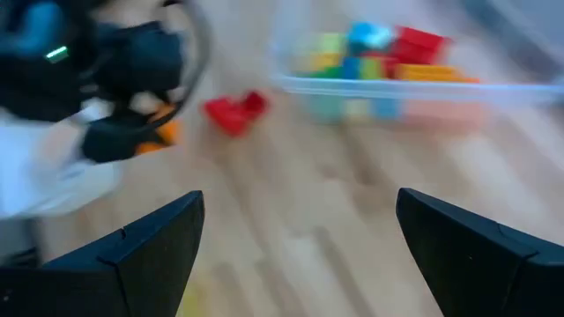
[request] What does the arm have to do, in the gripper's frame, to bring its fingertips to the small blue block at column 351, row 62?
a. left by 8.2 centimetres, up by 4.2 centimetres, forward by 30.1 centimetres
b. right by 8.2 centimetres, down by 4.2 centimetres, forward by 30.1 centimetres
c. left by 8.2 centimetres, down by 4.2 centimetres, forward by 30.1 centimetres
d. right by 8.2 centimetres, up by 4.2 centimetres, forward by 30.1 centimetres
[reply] d
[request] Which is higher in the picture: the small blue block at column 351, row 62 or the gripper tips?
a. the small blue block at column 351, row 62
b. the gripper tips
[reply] a
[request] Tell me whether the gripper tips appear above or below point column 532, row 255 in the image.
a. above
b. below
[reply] a
